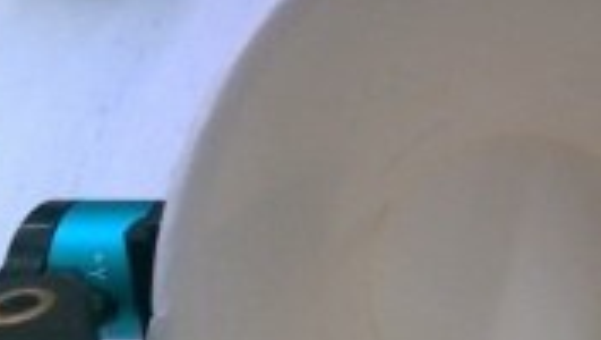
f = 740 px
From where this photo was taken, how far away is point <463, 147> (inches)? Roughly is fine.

In camera coordinates, point <463, 147> has a depth of 4 inches.

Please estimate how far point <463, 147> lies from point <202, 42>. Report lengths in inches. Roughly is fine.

distance from point <463, 147> to point <202, 42> is roughly 9 inches

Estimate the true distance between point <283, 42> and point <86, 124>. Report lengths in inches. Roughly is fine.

Point <283, 42> and point <86, 124> sit about 10 inches from each other.

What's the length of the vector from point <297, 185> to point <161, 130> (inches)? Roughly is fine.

From point <297, 185> to point <161, 130> it is 9 inches.

